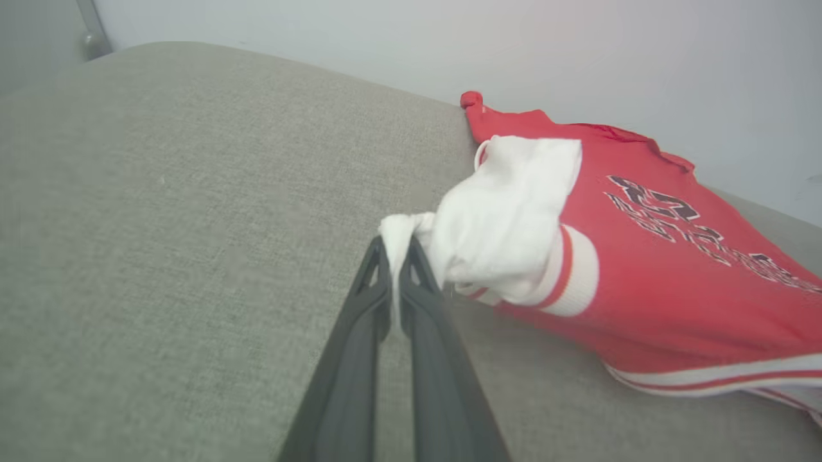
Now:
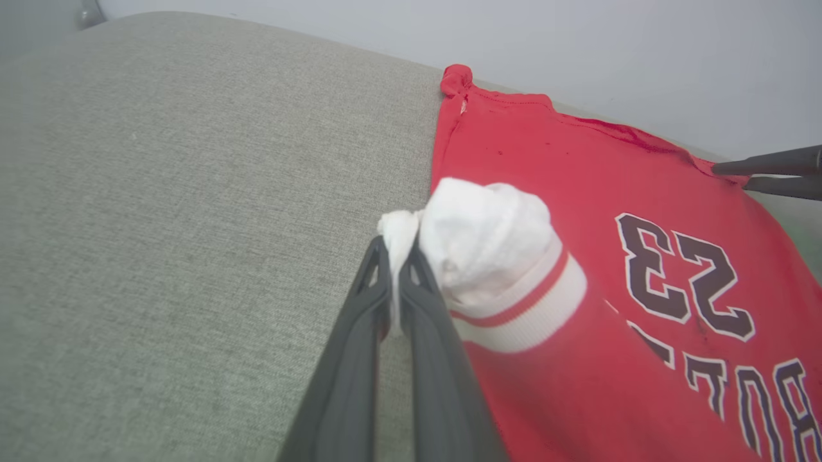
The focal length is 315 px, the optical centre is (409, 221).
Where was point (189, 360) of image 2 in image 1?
[242, 437]
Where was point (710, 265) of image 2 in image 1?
moved
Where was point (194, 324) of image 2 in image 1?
[245, 394]
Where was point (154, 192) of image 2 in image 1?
[189, 244]
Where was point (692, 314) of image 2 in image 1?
moved
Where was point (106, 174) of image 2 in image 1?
[136, 223]
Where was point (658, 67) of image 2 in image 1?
[655, 103]
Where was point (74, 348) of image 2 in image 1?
[114, 427]
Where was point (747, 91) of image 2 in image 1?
[739, 125]
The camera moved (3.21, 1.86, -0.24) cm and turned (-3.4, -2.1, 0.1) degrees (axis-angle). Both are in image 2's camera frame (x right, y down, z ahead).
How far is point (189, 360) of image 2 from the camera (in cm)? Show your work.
Match in image 1: (242, 437)
Lens distortion: small
Corrected for the turn = (242, 437) rotated by (3.4, 2.1, -0.1) degrees = (263, 407)
Parallax in x = 263 − 189 = 74 px
Pixels from centre = 263 − 409 = -146 px
Depth = (focal length × move right − pixels from centre × move ahead) ÷ parallax = (315 × 3.21 − (-146) × (-0.24)) ÷ 74 = (1011.15 − 35.04) ÷ 74 = 976.11 ÷ 74 = 13.2 cm
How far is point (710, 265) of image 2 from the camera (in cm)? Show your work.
Match in image 1: it moved, so can't triangulate
Estimated depth ≈ 22.3 cm
